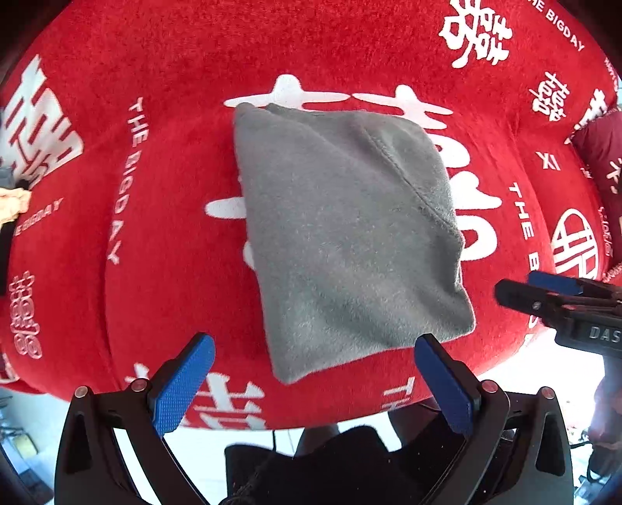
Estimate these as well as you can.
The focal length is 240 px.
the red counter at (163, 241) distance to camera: 25.9 cm
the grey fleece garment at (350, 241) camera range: 20.5 cm
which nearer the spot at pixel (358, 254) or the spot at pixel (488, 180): the spot at pixel (358, 254)
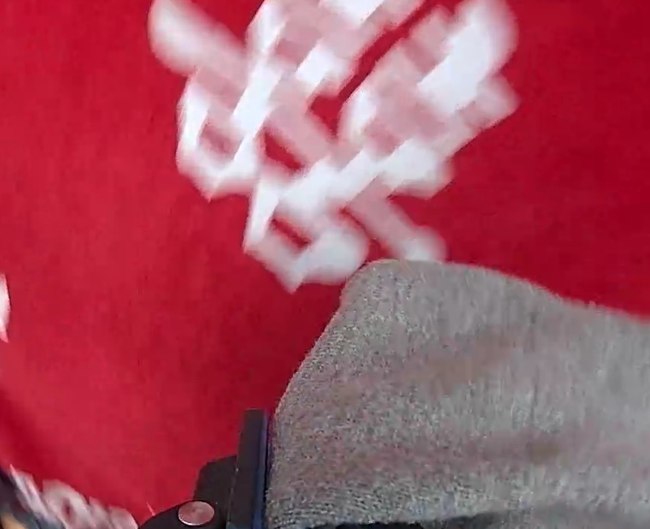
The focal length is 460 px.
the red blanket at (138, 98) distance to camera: 26.5 cm
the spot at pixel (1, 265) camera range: 35.5 cm
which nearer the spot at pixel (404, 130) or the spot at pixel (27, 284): the spot at pixel (404, 130)
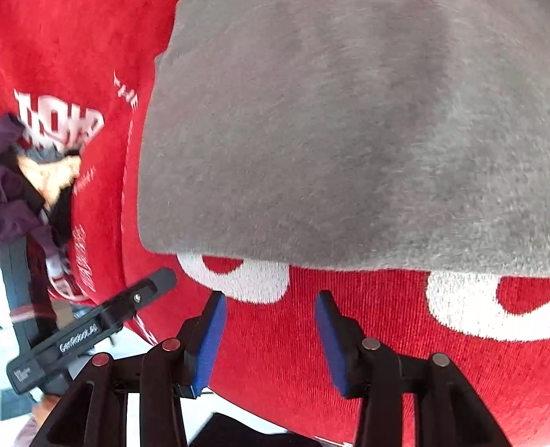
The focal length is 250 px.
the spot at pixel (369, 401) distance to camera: 4.8 cm
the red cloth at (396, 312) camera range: 12.0 cm
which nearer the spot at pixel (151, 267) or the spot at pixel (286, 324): the spot at pixel (286, 324)
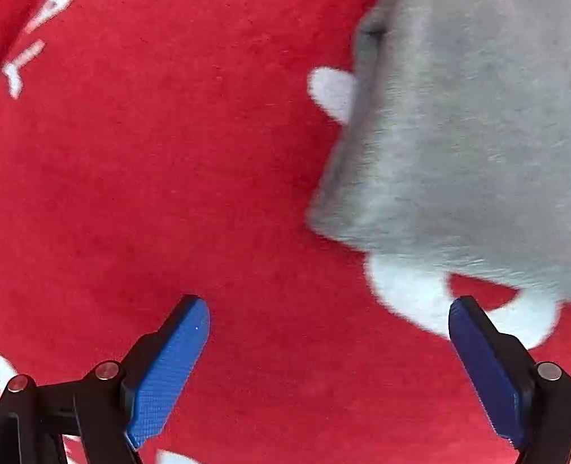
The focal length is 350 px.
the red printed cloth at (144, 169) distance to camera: 13.9 cm
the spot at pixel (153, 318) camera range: 14.1 cm
